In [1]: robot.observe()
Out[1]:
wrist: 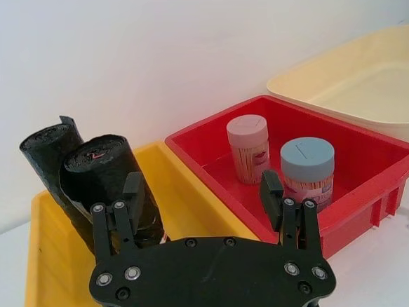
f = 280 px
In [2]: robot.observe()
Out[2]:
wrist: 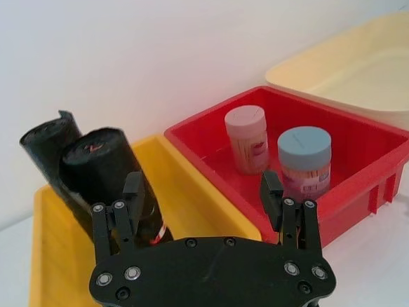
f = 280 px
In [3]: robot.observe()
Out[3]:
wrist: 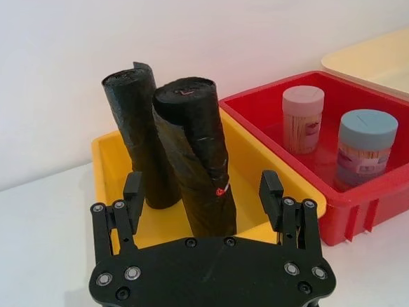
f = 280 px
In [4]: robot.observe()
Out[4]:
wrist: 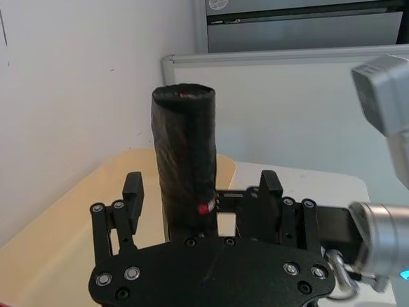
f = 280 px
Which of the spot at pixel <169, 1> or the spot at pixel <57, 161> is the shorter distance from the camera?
The spot at pixel <57, 161>.
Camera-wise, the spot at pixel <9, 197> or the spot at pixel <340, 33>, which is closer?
The spot at pixel <9, 197>.
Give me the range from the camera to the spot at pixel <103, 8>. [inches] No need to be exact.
Around 21 inches.
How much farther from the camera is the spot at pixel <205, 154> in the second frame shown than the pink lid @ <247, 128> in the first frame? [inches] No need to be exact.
4 inches.
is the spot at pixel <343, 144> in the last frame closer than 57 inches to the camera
Yes.
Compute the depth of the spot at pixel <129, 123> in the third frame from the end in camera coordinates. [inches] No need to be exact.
Around 17 inches.
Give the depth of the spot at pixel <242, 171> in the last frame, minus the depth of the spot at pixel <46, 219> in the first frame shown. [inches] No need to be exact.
17 inches.
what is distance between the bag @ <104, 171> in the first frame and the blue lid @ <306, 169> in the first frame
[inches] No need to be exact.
Around 7 inches.
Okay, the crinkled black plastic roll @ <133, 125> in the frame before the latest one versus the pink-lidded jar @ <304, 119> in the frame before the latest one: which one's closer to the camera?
The crinkled black plastic roll.
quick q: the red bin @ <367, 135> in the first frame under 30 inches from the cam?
Yes.
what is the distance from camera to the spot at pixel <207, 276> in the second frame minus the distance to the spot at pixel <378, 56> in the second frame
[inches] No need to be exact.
Around -21 inches.
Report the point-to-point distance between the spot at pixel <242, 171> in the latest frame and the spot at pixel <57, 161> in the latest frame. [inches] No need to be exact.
Around 18 inches.
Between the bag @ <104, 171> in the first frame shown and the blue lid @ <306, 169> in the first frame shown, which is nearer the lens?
The bag.
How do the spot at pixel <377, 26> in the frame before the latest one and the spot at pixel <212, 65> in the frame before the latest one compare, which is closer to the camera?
The spot at pixel <212, 65> in the frame before the latest one.
